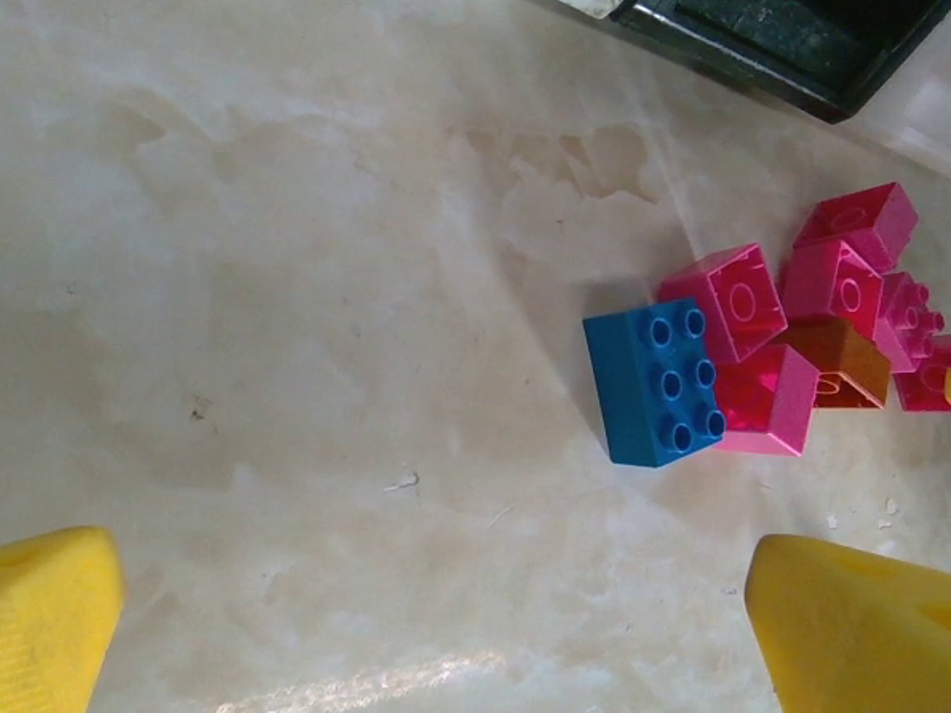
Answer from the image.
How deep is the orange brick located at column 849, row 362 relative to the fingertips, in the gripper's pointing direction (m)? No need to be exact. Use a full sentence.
Looking down the gripper's axis, the fingertips are behind the orange brick located at column 849, row 362 by 0.12 metres.

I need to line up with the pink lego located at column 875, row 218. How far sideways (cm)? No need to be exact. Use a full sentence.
Relative to the jaws, the side-to-side position of the pink lego located at column 875, row 218 is 17 centimetres to the right.

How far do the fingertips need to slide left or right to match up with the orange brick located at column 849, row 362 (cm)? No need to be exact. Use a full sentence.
Lining my fingers up with the orange brick located at column 849, row 362 takes a sideways move of 15 centimetres to the right.

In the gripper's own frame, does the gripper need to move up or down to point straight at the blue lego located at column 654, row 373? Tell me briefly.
The gripper should go down.

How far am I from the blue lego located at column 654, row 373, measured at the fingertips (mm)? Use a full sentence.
The blue lego located at column 654, row 373 is located 118 millimetres from the end effector's fingertips.

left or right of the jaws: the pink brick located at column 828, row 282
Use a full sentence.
Compared with the jaws, the pink brick located at column 828, row 282 is off to the right.

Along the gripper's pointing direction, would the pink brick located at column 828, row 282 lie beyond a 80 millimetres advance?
yes

